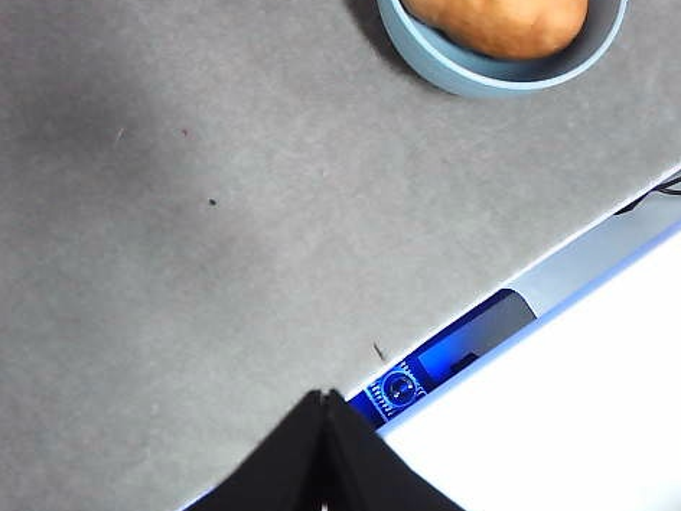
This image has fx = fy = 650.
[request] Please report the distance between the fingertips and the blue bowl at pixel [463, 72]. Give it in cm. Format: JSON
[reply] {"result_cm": 21.3}
